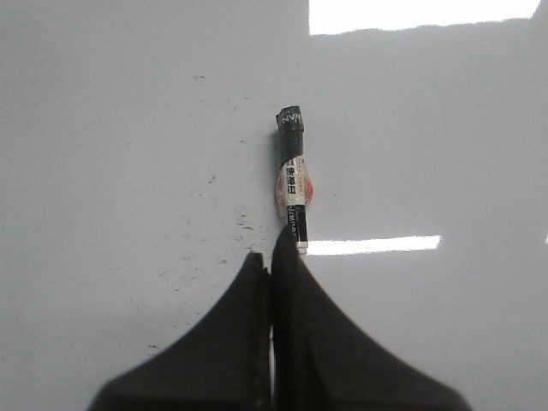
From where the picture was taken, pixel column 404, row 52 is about 14.6 inches away.
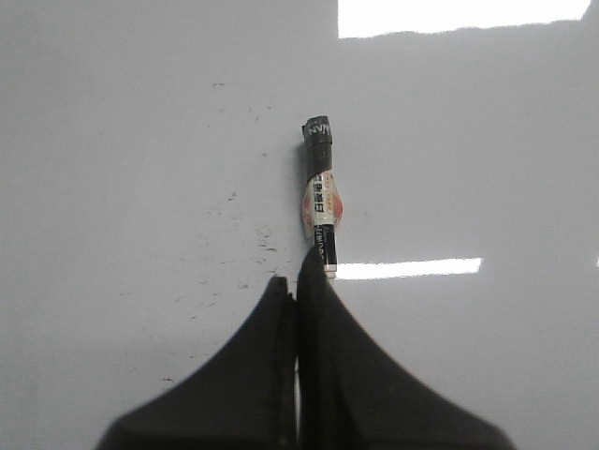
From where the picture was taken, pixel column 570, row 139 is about 14.0 inches away.
